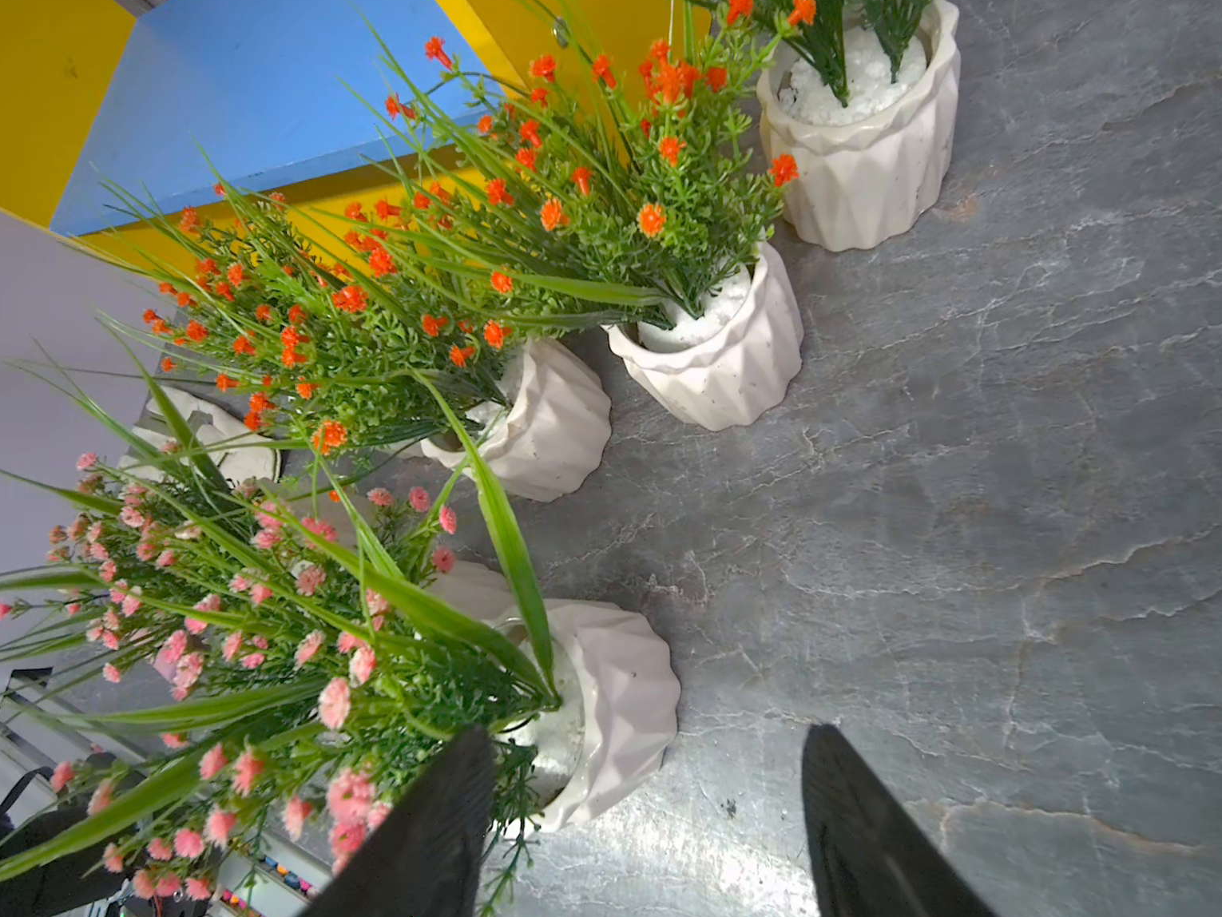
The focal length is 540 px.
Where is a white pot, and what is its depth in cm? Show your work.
Location: (720, 382)
Edges: (649, 391), (798, 311)
Apparent span = √((798 − 649)² + (391 − 311)²) = 169 px
Real span ≈ 7.9 cm
Depth = focal length × real span / apparent span = 540 × 7.9 / 169 = 25.2 cm
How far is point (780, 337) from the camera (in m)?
0.254
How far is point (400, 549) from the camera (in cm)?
20.6
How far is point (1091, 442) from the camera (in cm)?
23.2
